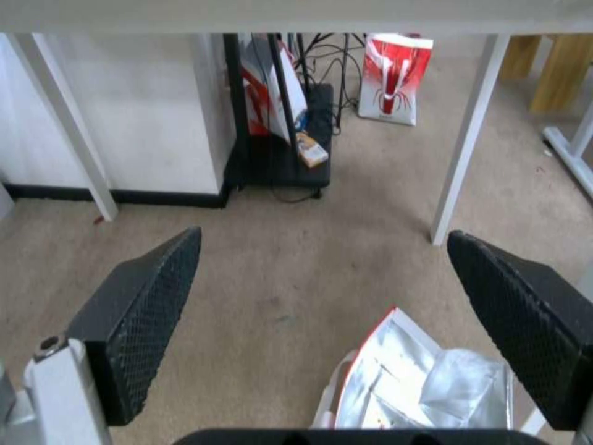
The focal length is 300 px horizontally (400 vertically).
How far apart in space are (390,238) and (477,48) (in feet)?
5.838

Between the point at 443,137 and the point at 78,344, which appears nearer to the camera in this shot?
the point at 78,344

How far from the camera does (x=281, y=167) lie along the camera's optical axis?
3.954 feet

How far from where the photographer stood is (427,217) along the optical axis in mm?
1129

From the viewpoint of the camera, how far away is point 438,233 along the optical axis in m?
1.019

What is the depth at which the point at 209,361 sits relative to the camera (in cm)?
81.5

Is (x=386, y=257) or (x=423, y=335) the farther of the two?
(x=386, y=257)

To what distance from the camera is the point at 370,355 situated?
1.809 feet

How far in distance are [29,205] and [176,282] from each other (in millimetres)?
1563

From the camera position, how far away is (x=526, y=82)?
1806mm

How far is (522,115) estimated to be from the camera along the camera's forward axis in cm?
156.6

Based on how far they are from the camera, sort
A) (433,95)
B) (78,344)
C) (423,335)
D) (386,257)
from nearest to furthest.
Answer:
(78,344)
(423,335)
(386,257)
(433,95)

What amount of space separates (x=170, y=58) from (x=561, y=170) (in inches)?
62.36

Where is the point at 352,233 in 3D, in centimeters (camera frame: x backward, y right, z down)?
(-109.0, 19.8, 2.3)

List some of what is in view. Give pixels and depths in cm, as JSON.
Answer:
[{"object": "bag", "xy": [401, 383], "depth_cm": 65.6}]

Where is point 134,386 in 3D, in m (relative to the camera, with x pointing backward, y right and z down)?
(-0.073, -0.040, 0.030)

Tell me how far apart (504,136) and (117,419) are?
1.774 m

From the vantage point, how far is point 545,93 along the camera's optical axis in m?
1.557
